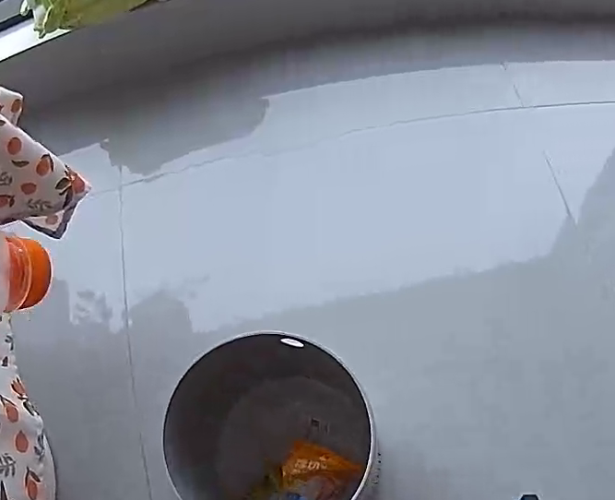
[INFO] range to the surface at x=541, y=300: 87cm
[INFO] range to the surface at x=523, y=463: 75cm
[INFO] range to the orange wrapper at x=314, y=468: 64cm
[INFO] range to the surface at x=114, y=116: 115cm
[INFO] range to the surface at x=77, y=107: 118cm
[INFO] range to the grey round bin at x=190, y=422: 64cm
